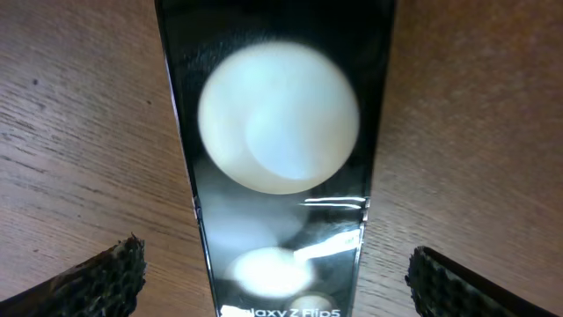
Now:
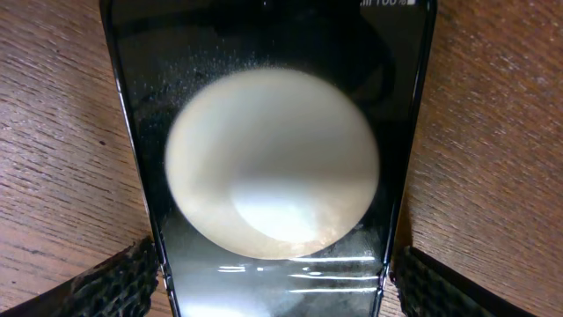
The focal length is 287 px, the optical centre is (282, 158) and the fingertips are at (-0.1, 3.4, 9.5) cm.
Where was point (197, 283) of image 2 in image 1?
[221, 213]
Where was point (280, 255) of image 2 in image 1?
[285, 190]
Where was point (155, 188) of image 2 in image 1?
[189, 137]
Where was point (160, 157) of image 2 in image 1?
[194, 112]
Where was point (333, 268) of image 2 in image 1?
[326, 201]
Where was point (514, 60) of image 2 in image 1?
[464, 35]
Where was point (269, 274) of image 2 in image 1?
[277, 205]
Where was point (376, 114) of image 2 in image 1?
[357, 79]
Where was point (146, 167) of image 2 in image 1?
[183, 120]
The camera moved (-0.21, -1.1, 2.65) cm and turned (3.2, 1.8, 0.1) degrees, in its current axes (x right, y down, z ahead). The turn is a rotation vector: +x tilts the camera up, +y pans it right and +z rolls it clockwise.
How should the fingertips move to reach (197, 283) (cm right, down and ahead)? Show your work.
In image 1: (221, 213)
Lens distortion: small
Corrected for the turn = (221, 213) rotated by (-3.2, -1.8, -0.1) degrees = (211, 230)
Shift in y = 230 − 283 = -53 px
Pixels from centre = 230 − 158 = 72 px
Depth = (focal length × move down − pixels from centre × move ahead) ÷ shift = (287 × (-1.1) − 72 × 2.65) ÷ (-53) = (-315.7 − 190.8) ÷ (-53) = -506.5 ÷ (-53) = 9.6 cm
Right of the camera = (x − centre x) × depth ÷ focal length = (197 − 282) × 9.6 ÷ 287 = -2.8 cm
Down from the camera = (y − centre y) × depth ÷ focal length = (283 − 158) × 9.6 ÷ 287 = 4.2 cm
Offset = (right, down, depth) − fingertips = (-2.8, 4.2, 9.6) − (-0.1, 3.4, 9.5) = (-2.7, 0.8, 0.1) cm
Between the fingers? maybe
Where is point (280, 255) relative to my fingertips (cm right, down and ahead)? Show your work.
In image 1: (285, 190)
Lens distortion: small
Corrected for the turn = (285, 190) rotated by (-3.2, -1.8, -0.1) degrees = (276, 206)
Shift in y = 206 − 255 = -49 px
Pixels from centre = 206 − 158 = 48 px
Depth = (focal length × move down − pixels from centre × move ahead) ÷ shift = (287 × (-1.1) − 48 × 2.65) ÷ (-49) = (-315.7 − 127.2) ÷ (-49) = -442.9 ÷ (-49) = 9.0 cm
Right of the camera = (x − centre x) × depth ÷ focal length = (280 − 282) × 9.0 ÷ 287 = -0.1 cm
Down from the camera = (y − centre y) × depth ÷ focal length = (255 − 158) × 9.0 ÷ 287 = 3.0 cm
Offset = (right, down, depth) − fingertips = (-0.1, 3.0, 9.0) − (-0.1, 3.4, 9.5) = (0.0, -0.4, -0.5) cm
Between the fingers? yes
